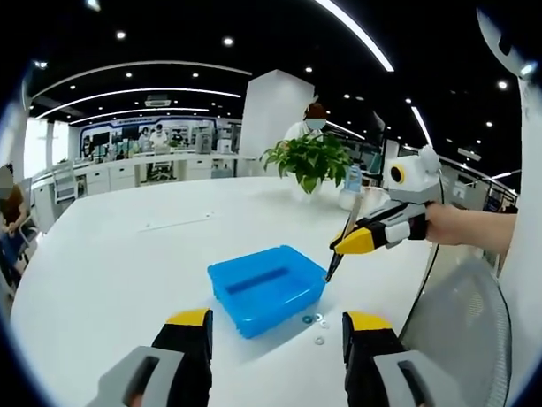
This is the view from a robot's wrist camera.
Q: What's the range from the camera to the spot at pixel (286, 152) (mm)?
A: The depth of the spot at pixel (286, 152) is 784 millimetres.
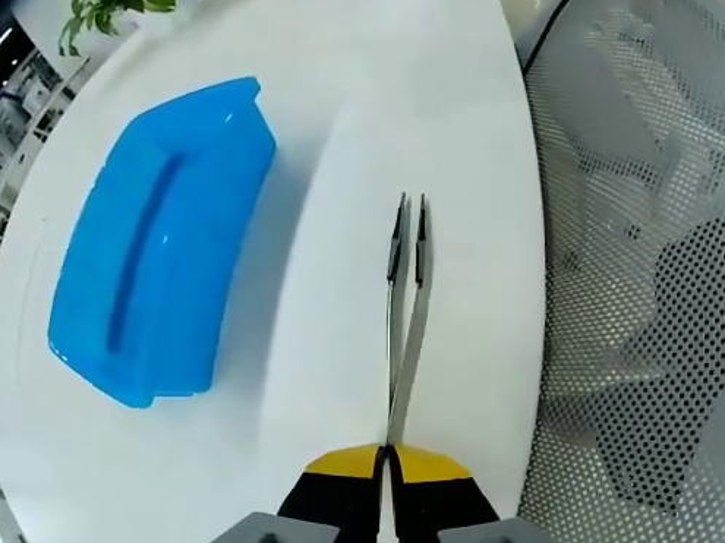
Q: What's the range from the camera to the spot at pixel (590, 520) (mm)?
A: The depth of the spot at pixel (590, 520) is 72 millimetres.
